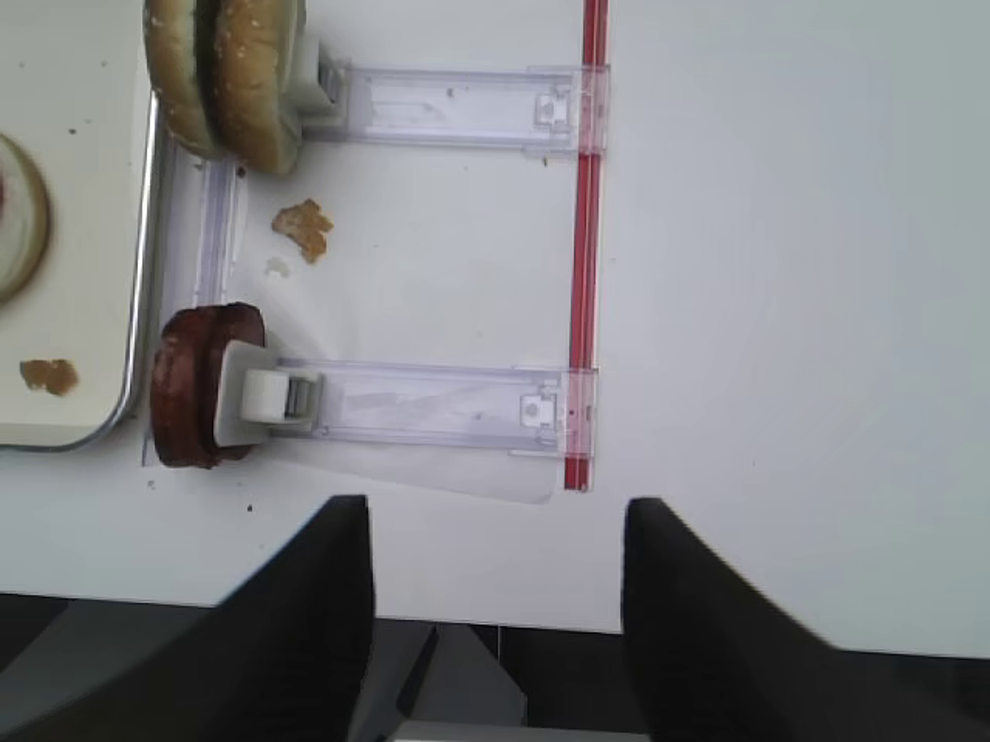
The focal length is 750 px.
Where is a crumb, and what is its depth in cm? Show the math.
Position in the image: (300, 223)
Edges: (286, 208), (326, 246)
Size in the image = √((326 - 286)² + (246 - 208)²) = 55 px
Real size ≈ 2.4 cm
Depth = focal length · real size / size in the image = 750 · 2.4 / 55 = 32.7 cm
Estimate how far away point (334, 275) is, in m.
0.331
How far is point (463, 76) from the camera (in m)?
0.338
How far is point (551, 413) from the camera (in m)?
0.321
